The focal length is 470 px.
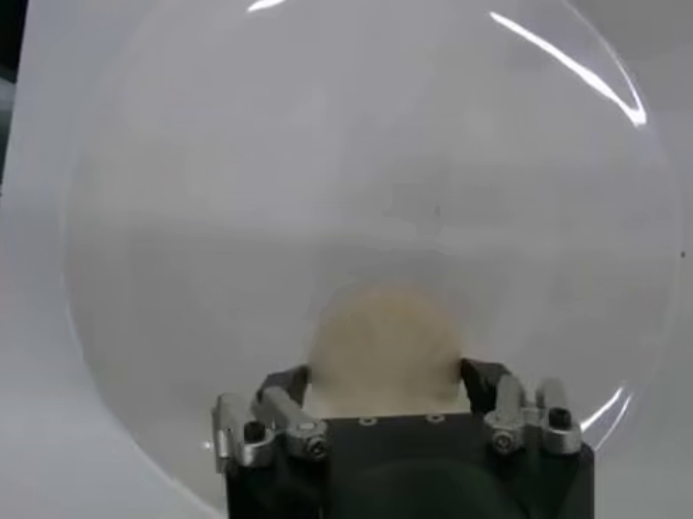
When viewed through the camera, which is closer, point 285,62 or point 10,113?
point 285,62

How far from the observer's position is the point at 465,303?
0.254 metres

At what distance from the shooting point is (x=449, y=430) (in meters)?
0.151

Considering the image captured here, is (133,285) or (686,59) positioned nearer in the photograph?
(133,285)

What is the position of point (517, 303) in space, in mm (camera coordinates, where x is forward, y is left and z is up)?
(254, -95, -25)

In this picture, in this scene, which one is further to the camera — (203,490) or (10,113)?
(10,113)

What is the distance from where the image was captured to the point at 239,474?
13.8cm

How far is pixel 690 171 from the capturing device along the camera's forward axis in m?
0.266

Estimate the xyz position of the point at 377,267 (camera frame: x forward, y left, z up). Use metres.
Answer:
(0.255, -0.017, -0.004)

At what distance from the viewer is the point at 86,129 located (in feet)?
0.848

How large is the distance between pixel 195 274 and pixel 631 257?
24.1 cm

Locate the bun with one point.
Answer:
(383, 349)

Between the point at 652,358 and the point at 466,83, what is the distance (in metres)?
0.187

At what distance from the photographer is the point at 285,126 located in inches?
10.14

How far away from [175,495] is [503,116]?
27.2 cm

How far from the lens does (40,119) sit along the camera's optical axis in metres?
0.258

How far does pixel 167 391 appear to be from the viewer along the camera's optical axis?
0.243 meters

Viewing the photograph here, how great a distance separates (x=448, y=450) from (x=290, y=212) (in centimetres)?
15.5
